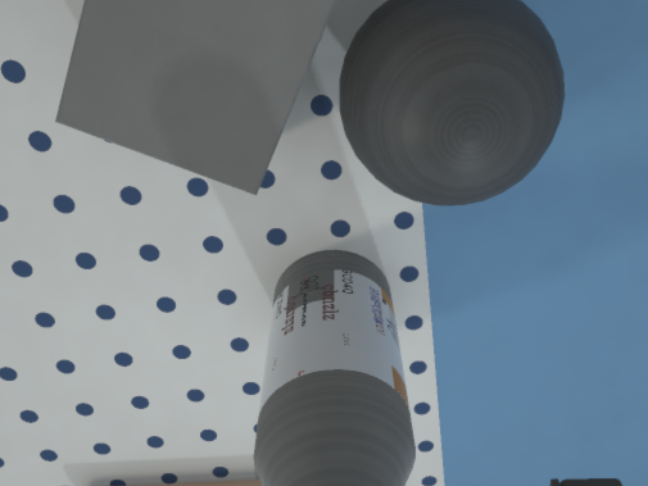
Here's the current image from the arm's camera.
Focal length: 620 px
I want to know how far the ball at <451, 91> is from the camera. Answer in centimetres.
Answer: 15.3 cm
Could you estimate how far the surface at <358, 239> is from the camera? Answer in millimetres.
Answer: 248 mm
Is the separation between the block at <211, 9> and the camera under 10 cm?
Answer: No
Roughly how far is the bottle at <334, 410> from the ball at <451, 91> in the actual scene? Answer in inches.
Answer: 3.7 in
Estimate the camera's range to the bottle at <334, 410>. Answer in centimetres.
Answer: 17.8 cm
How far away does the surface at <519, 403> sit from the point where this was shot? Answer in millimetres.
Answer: 294 mm
